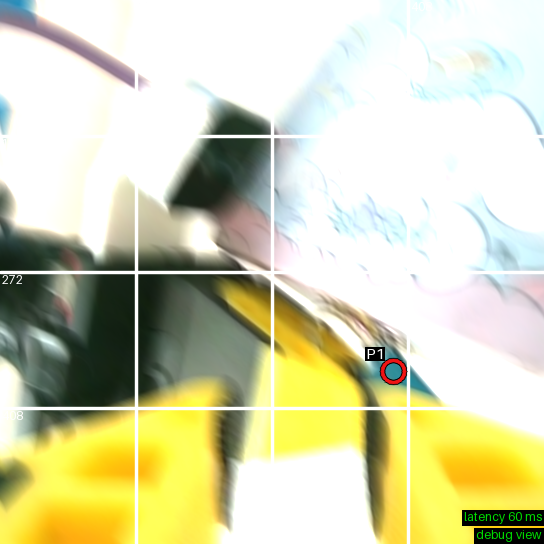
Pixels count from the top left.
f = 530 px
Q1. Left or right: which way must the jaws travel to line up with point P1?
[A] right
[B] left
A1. A

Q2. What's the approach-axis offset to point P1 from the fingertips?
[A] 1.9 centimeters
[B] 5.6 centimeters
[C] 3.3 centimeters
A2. B

